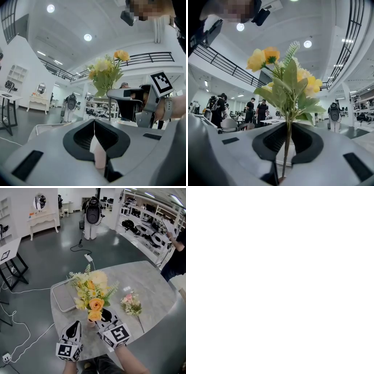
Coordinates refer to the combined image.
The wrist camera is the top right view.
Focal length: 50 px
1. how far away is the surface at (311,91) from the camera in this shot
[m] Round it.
Around 0.09 metres.
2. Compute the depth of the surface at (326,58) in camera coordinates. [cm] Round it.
Estimated at 293 centimetres.
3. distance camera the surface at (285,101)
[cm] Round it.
I'd estimate 9 centimetres.
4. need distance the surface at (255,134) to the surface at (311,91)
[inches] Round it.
I'd say 4 inches.
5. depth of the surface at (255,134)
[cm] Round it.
Depth: 6 centimetres.
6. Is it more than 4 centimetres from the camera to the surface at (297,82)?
Yes.
